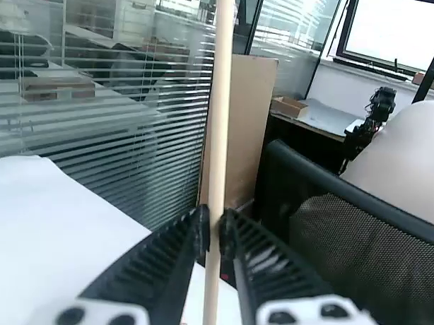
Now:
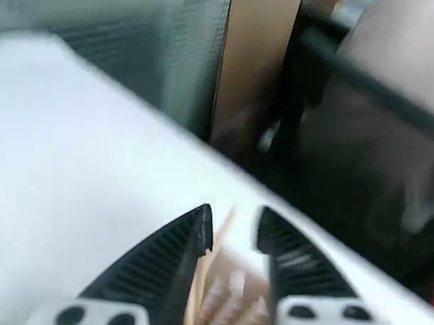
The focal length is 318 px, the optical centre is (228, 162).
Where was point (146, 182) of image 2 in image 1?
hidden
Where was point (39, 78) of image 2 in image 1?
[28, 199]
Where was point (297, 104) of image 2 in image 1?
[274, 202]
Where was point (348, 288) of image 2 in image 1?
on the gripper
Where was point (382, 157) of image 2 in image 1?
[360, 246]
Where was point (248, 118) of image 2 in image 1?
hidden
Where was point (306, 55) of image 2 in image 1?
[274, 159]
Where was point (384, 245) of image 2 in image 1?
out of view
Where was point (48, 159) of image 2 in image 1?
[31, 279]
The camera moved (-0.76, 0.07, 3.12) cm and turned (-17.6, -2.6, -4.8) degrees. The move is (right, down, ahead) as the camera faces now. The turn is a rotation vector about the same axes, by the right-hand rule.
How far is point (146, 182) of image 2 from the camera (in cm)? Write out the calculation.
Same point in image 1: hidden, so can't triangulate
Estimated depth ~ 42.6 cm
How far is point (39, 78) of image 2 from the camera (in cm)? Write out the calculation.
Same point in image 1: (28, 199)
Lens distortion: small
Corrected for the turn = (28, 199) rotated by (17.6, 2.6, 4.8) degrees = (46, 84)
Parallax in x = 46 - 39 = 7 px, too small to triangulate
Estimated depth ~ 51.4 cm
